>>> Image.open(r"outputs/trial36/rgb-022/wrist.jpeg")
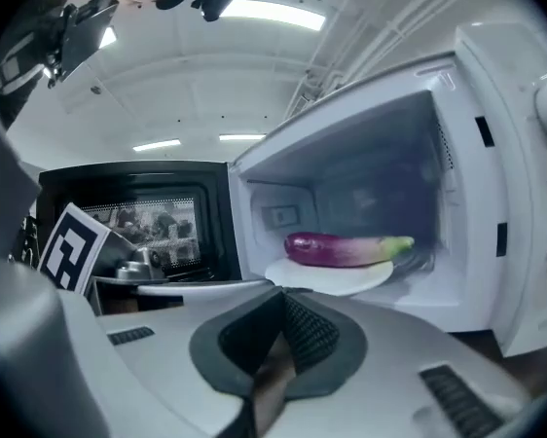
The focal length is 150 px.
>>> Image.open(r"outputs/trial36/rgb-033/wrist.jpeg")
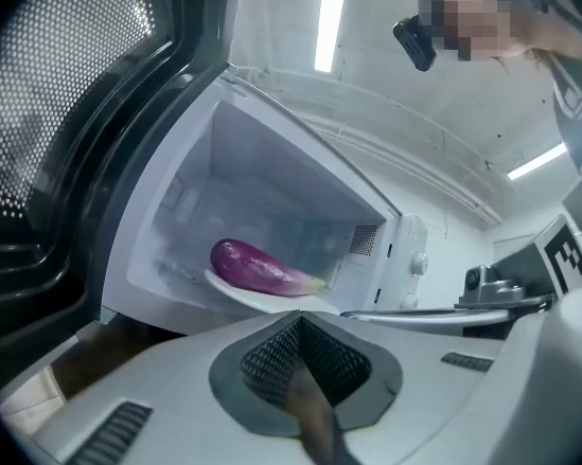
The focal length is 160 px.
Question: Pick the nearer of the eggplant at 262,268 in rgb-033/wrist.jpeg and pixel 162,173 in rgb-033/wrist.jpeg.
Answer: pixel 162,173 in rgb-033/wrist.jpeg

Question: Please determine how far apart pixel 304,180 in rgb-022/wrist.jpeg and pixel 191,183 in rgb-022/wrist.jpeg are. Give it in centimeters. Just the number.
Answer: 25.0

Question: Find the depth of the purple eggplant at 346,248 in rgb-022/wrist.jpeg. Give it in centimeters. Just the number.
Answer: 14.8

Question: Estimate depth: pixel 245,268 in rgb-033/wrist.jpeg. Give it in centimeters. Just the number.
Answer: 14.8

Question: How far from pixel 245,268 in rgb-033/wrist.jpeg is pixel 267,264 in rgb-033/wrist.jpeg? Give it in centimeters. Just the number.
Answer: 2.2

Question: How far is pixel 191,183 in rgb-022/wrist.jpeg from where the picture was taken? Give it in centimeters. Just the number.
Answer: 21.9

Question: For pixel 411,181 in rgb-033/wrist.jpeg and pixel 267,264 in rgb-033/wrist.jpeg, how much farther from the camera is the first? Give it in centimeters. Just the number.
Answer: 217.0

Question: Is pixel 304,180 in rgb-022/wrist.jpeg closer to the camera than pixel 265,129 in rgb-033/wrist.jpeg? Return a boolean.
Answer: False

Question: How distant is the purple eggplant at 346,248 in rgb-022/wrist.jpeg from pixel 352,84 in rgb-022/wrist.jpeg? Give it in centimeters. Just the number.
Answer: 16.6

